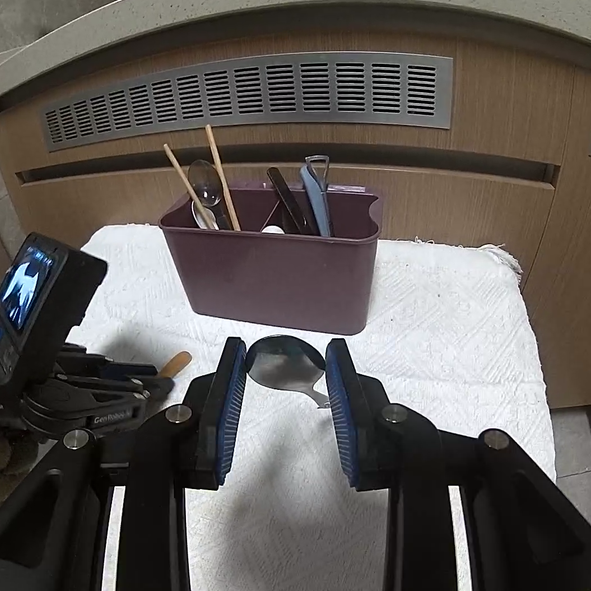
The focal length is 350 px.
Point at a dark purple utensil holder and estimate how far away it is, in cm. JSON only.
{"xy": [282, 280], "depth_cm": 28.3}
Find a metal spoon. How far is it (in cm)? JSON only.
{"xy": [279, 361], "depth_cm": 12.1}
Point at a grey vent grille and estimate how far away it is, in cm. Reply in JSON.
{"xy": [388, 88], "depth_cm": 31.6}
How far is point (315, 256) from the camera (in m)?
0.260
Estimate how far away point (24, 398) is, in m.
0.130
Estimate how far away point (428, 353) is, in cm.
27.4
